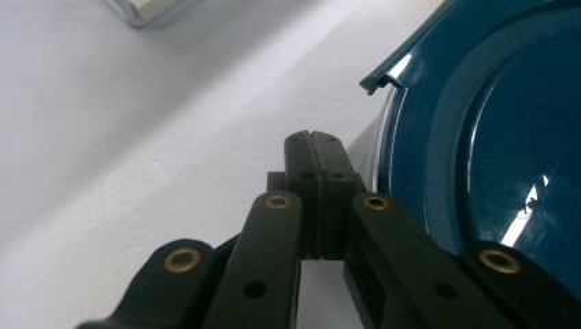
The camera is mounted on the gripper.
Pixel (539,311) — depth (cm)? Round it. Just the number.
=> 5
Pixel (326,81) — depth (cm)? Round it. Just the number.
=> 15
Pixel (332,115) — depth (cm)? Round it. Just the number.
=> 14
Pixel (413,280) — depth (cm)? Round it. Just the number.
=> 5
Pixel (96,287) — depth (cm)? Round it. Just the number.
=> 11
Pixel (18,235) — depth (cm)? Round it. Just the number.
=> 12
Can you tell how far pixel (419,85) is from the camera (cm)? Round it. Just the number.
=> 10
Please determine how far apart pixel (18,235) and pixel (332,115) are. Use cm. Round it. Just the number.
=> 14
